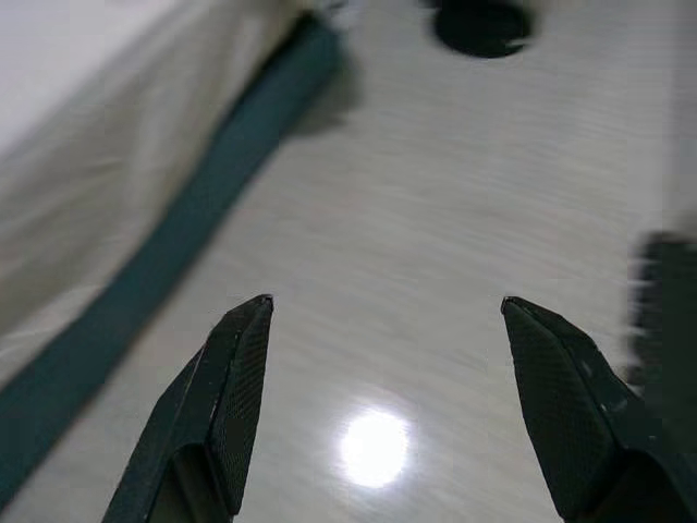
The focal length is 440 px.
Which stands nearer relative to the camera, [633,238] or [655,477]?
[655,477]

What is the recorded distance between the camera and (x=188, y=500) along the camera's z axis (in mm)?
67

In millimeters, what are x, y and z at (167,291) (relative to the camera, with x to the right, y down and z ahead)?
(-367, 72, 888)

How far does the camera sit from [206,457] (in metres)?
0.07

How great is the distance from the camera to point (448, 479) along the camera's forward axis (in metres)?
0.70

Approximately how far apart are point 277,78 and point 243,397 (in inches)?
37.95

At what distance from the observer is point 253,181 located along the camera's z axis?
1044mm

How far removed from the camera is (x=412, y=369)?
2.650 feet

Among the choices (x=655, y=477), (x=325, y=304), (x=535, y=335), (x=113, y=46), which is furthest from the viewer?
(x=325, y=304)

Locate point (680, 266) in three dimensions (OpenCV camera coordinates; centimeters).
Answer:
(66.9, 2.1, 88.1)

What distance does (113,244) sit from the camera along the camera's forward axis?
68.0cm

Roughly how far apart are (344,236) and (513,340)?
84.9 cm

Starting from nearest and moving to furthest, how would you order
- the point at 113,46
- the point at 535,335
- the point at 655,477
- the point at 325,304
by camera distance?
the point at 655,477 → the point at 535,335 → the point at 113,46 → the point at 325,304

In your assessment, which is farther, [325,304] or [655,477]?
[325,304]

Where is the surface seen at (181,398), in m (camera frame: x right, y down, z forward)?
(-0.028, 0.024, 0.074)

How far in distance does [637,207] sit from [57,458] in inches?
49.54

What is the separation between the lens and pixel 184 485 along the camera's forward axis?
6.6 centimetres

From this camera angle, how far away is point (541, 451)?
3.52 inches

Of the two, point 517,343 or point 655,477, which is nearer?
point 655,477

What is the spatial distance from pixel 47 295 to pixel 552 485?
70.3 cm

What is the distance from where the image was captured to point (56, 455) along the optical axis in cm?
77.9

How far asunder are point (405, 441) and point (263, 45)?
76.8 centimetres

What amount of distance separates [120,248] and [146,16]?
0.36 metres
